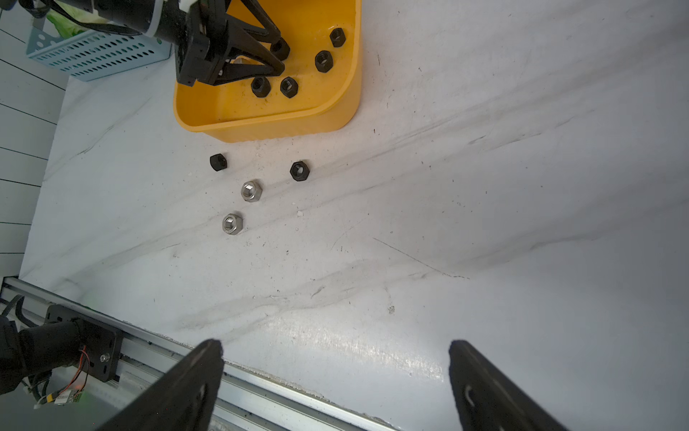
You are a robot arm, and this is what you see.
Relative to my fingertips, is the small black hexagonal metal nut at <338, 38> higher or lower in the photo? higher
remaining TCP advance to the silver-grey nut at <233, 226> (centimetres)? 21 centimetres
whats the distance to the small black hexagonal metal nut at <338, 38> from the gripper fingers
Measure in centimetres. 33 centimetres
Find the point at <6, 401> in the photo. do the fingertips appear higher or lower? higher
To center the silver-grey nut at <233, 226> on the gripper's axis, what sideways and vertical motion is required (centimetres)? left: 14 centimetres, down: 6 centimetres
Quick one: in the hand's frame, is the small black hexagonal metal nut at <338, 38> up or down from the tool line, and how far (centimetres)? up: 14 centimetres
